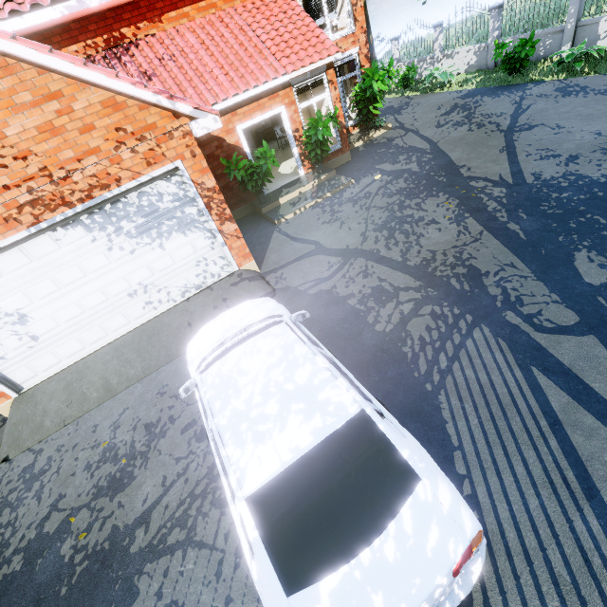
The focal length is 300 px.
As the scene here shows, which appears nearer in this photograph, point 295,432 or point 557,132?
point 295,432

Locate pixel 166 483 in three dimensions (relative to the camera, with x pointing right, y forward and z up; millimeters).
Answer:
(-1840, 4074, -2413)

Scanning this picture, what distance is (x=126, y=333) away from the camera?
6590mm

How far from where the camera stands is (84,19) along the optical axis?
8.30 metres

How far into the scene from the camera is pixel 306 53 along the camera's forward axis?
30.6 ft

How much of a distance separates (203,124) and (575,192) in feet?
23.9

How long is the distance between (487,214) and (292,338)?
5.51m

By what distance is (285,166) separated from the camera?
1269cm

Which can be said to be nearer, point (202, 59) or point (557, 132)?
point (557, 132)

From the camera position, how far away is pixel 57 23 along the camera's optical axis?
26.3 ft

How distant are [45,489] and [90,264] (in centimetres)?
378

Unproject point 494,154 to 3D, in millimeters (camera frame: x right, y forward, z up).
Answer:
(5283, 8391, 4130)

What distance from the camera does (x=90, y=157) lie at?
5.04 meters

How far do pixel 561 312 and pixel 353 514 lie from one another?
398 cm

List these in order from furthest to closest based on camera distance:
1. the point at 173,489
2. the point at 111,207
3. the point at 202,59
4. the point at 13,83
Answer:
the point at 202,59 > the point at 111,207 > the point at 13,83 > the point at 173,489

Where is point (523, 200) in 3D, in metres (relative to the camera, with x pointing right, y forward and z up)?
(4.61, 6.38, 2.16)

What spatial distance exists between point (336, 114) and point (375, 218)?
443 centimetres

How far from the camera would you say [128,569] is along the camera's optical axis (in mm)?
3434

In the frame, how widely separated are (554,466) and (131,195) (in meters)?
7.20

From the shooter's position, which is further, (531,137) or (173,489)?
(531,137)

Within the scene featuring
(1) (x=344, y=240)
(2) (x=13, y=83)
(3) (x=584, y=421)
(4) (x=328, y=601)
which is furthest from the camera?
(1) (x=344, y=240)

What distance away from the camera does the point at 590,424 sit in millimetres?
3125

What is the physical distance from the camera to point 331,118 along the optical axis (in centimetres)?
968
